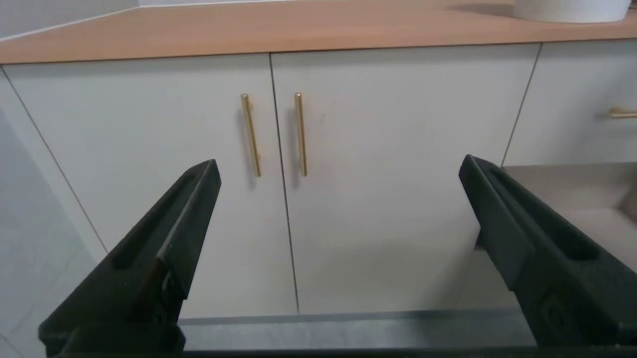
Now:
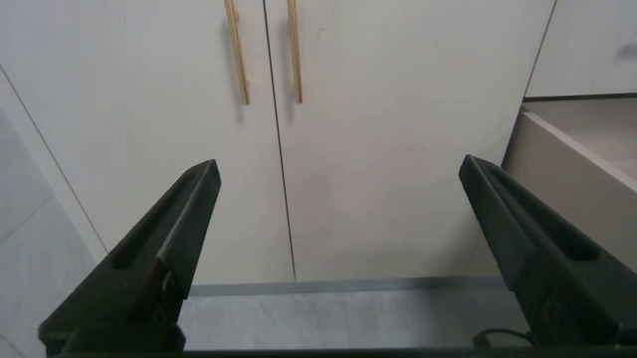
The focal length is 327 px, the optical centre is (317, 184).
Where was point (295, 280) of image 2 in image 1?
[298, 313]
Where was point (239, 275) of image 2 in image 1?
[248, 309]
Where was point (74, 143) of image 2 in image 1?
[103, 203]
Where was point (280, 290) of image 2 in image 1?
[284, 319]
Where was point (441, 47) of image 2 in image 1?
[429, 127]
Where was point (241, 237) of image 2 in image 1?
[250, 277]
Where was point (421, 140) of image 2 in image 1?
[412, 200]
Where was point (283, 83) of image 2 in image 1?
[290, 156]
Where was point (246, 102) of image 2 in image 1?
[258, 175]
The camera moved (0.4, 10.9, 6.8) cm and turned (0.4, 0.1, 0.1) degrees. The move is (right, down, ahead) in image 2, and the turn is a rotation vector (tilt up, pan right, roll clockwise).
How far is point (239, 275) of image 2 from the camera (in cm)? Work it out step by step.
In image 1: (248, 309)
Lens distortion: small
With the camera's turn undone = (248, 309) rotated by (-0.4, -0.1, -0.1) degrees = (247, 312)
Disparity in y = 312 - 275 = 37 px
Pixels from centre = 312 - 184 = 128 px
Depth = (focal length · move down - pixels from centre · move ahead) / disparity = (327 · 10.9 - 128 · 6.8) / 37 = (3564.3 - 870.4) / 37 = 2693.9 / 37 = 72.8 cm
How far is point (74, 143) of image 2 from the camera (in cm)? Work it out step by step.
In image 1: (103, 203)
Lens distortion: small
With the camera's turn undone = (103, 203) rotated by (-0.4, -0.1, -0.1) degrees = (102, 206)
Disparity in y = 206 - 143 = 63 px
Pixels from centre = 206 - 184 = 22 px
Depth = (focal length · move down - pixels from centre · move ahead) / disparity = (327 · 10.9 - 22 · 6.8) / 63 = (3564.3 - 149.6) / 63 = 3414.7 / 63 = 54.2 cm
